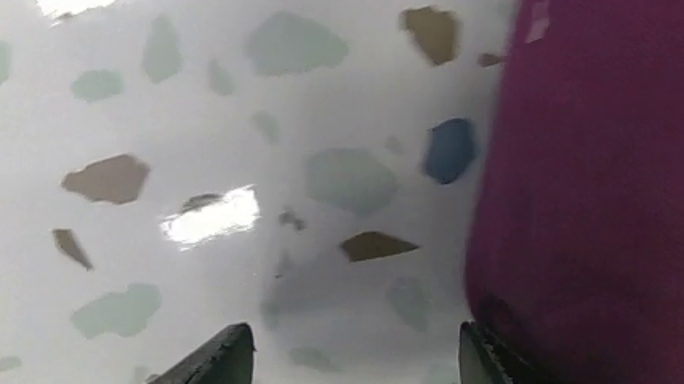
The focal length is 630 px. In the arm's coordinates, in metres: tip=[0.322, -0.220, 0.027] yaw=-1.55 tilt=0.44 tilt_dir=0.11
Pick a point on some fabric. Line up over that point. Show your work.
Fabric: pixel (617, 263)
Going straight down, the gripper lands at: (361, 303)
Gap right in the picture ≈ 0.062 m
Gap up in the picture ≈ 0.015 m
Picture right, in the arm's axes = (cos(yaw), sin(yaw)) = (cos(-1.55), sin(-1.55)) = (0.021, -1.000)
Picture up, in the arm's axes = (-sin(yaw), cos(yaw)) = (1.000, 0.021)
Move = gap right · picture right + gap up · picture up = 0.062 · (0.021, -1.000) + 0.015 · (1.000, 0.021) = (0.016, -0.062) m
Target = tip + move = (0.322, -0.220) + (0.016, -0.062) = (0.338, -0.282) m
Distance to move = √(0.016² + (-0.062)²) = 0.064 m
Already lined up (within 0.02 m)? 0.064 ≥ 0.02, so no
